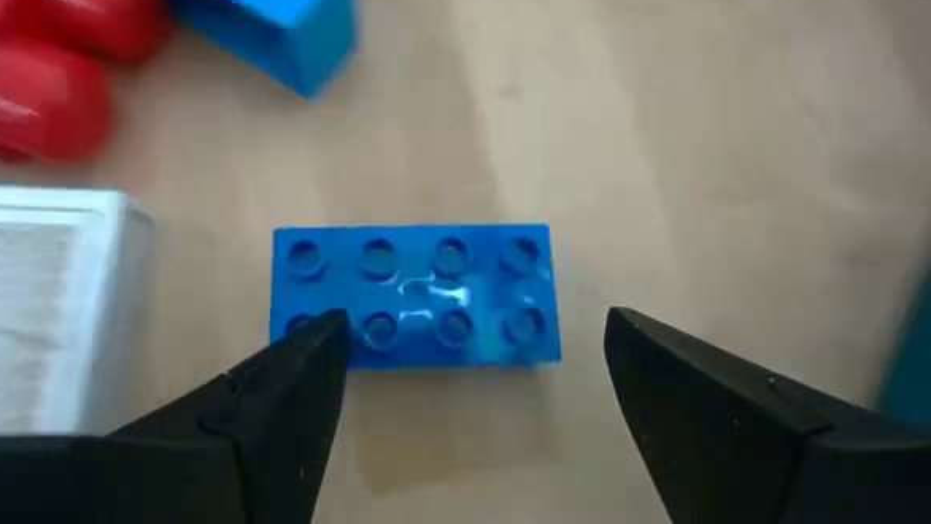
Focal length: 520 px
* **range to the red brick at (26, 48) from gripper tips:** 5 in
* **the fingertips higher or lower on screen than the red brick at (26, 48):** lower
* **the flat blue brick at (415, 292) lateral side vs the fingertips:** left
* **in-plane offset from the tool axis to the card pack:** 4 in left, 0 in up
